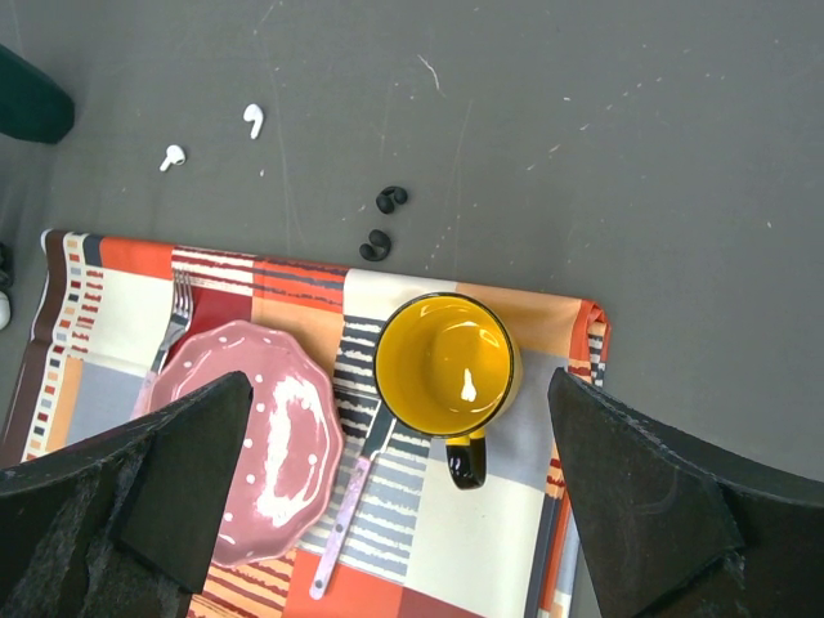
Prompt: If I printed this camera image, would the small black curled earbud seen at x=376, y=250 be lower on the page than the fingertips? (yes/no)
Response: no

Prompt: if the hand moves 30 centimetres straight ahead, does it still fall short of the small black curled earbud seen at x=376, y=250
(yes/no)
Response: no

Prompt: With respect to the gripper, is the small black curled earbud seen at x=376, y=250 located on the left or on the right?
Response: left

